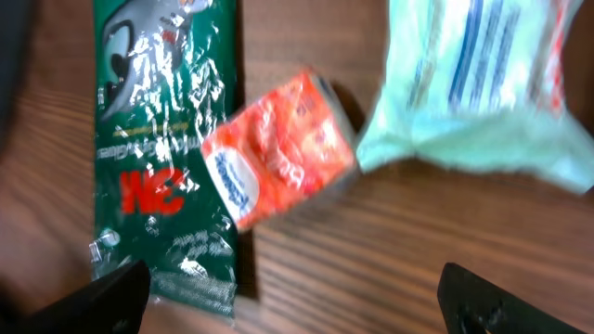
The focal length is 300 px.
Depth aside, aligning with the packet located at (471, 114) needs a move of 6 centimetres right and 4 centimetres up.
Depth-wise, along the approach, the packet located at (471, 114) lies in front of the fingers by 3 centimetres.
